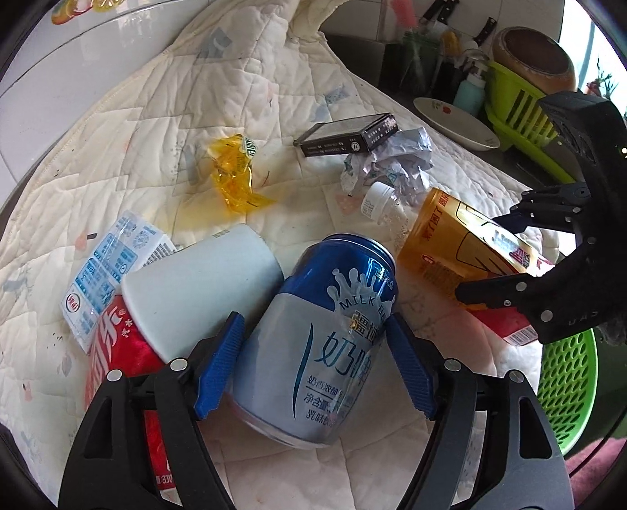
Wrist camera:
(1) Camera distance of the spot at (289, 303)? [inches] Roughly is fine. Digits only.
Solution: 4
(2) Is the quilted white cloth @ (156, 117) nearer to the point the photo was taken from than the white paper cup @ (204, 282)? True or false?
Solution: false
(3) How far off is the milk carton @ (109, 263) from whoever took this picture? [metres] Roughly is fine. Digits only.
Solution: 0.13
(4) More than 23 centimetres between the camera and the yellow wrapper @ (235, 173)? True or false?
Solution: false
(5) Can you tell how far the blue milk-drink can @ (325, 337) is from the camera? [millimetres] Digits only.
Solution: 96
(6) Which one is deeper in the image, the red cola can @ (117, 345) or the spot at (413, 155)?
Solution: spot at (413, 155)
